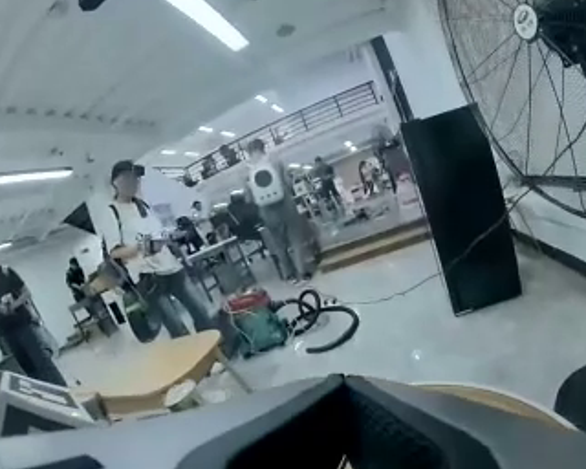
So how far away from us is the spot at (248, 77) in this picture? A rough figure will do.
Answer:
3.7 metres
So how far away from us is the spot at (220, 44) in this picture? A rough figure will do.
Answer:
2.8 metres
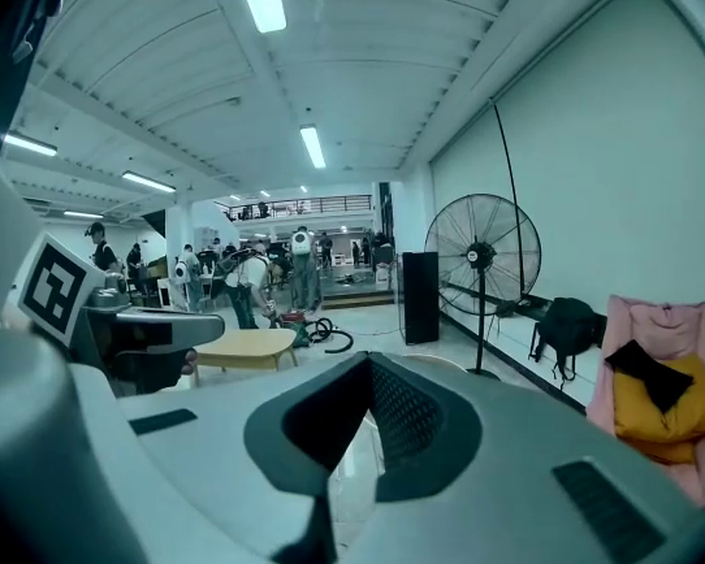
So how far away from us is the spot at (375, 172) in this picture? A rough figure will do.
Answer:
3.9 metres
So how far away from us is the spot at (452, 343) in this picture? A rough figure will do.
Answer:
2.1 metres
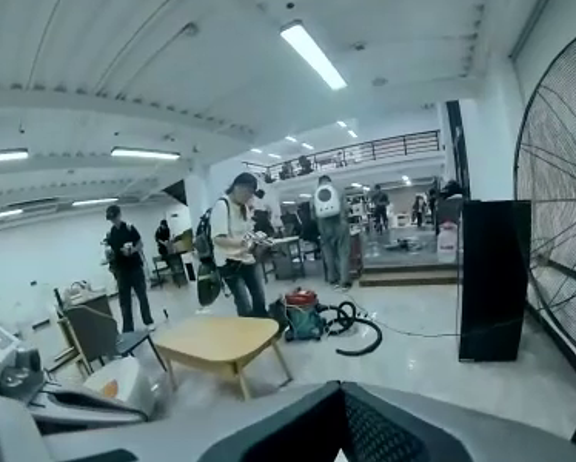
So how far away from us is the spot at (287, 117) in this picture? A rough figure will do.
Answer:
4.1 metres
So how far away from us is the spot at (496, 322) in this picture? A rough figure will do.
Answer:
1.0 metres
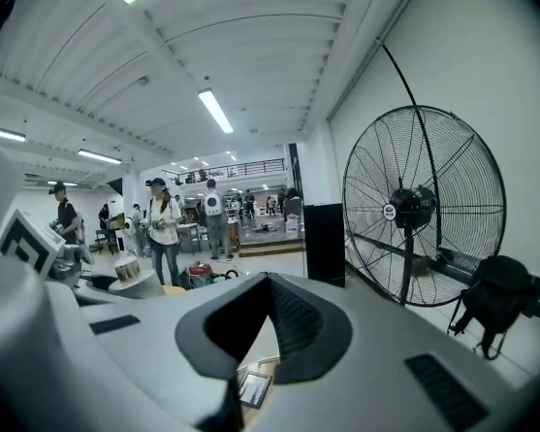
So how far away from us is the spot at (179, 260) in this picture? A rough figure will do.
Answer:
3.1 metres
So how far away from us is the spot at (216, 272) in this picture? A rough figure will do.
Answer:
2.5 metres
